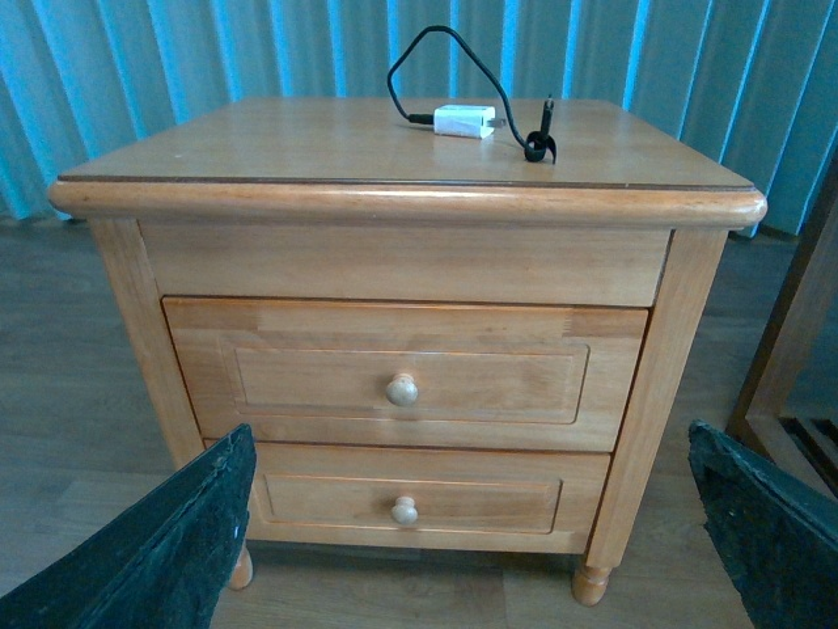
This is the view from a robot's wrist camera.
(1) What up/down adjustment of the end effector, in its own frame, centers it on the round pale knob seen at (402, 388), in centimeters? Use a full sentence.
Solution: The up/down move of the end effector in its own frame that lines it up with the round pale knob seen at (402, 388) is 18.0 cm down.
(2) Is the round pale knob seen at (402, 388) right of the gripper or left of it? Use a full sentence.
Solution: Horizontally, the round pale knob seen at (402, 388) is offset from the gripper to the left.
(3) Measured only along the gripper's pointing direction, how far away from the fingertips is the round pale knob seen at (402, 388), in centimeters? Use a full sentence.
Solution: Moving straight along its axis, the tool tip reaches the level of the round pale knob seen at (402, 388) after 25.1 cm.
